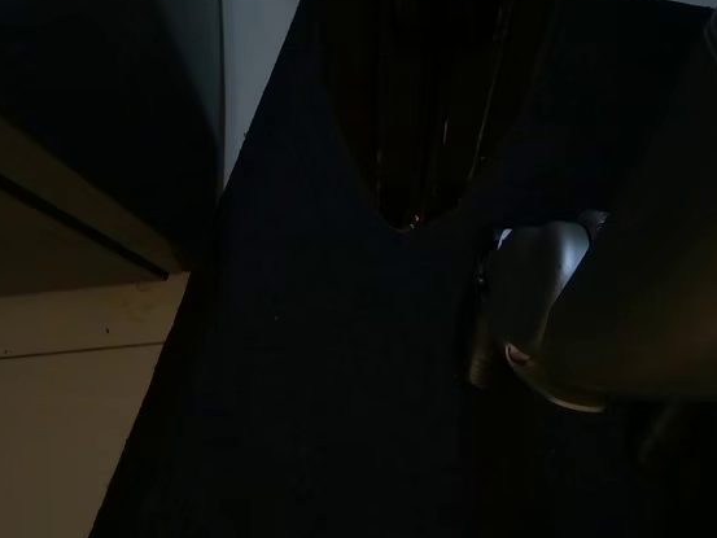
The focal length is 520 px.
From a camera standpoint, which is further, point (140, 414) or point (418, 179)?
point (140, 414)

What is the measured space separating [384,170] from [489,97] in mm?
20

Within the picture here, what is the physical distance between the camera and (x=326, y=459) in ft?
2.25

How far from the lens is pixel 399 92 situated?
7.3cm

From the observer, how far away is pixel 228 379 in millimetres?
732

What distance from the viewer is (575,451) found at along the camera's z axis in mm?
656

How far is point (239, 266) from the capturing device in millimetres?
778

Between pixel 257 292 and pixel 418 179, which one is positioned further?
pixel 257 292

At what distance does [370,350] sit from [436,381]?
99mm

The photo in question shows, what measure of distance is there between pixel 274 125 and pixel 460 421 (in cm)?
54.0

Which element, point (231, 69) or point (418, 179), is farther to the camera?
point (231, 69)

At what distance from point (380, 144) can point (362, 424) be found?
65.0 centimetres

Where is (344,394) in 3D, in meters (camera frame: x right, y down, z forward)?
(-0.020, 0.173, 0.701)

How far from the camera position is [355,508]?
2.191ft

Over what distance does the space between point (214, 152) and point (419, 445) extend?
525mm

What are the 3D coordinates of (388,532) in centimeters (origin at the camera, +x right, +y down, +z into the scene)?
(3.8, 34.3, 65.8)

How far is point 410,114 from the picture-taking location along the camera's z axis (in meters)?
0.08

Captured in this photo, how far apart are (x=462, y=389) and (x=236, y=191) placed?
1.487 ft

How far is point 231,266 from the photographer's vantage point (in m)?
0.78

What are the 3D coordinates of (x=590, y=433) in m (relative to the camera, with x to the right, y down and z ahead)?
(0.303, 0.216, 0.659)

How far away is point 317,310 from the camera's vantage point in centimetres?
73.9
